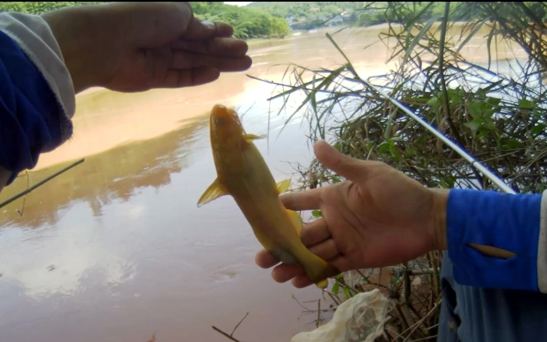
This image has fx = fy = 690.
From the viewpoint of this photo, the yellow fish at (258,194) is 24.0 inches away.
The direct distance between pixel (223,145) and the yellow fish at (258,194) works out to 2.1 inches.
Pixel (161,71) lies at a distance from pixel (84,59) of about 3.3 inches.
